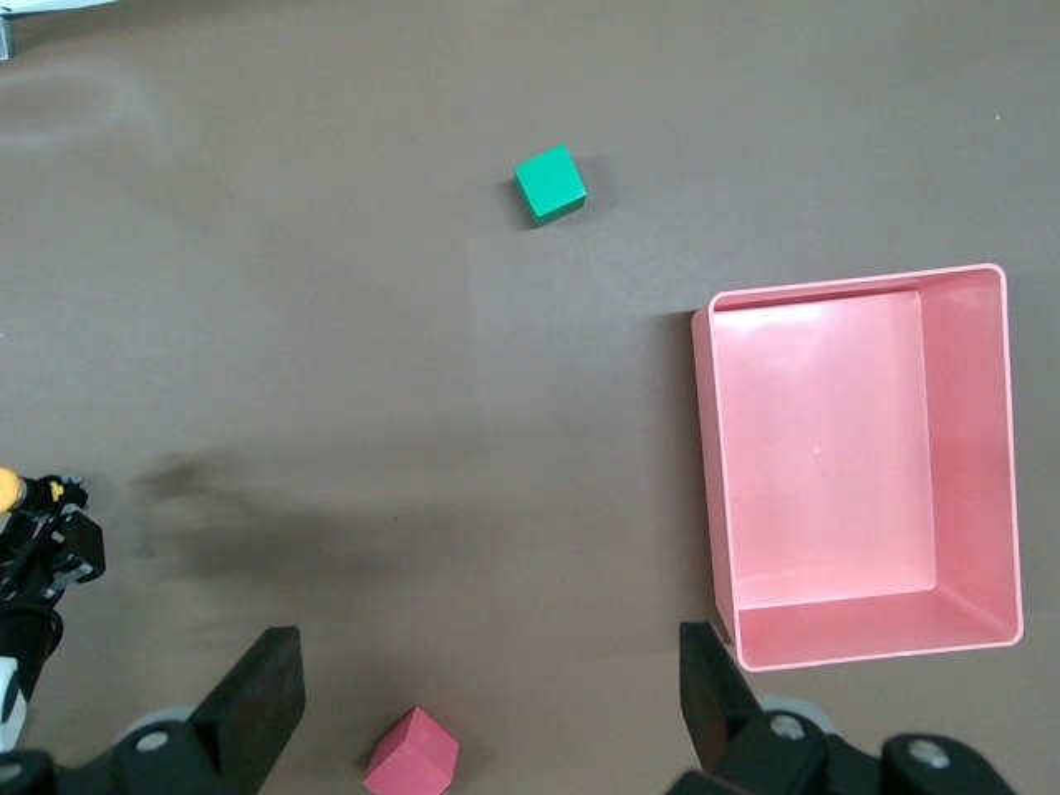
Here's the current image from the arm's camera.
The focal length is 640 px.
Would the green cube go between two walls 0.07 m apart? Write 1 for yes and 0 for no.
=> 1
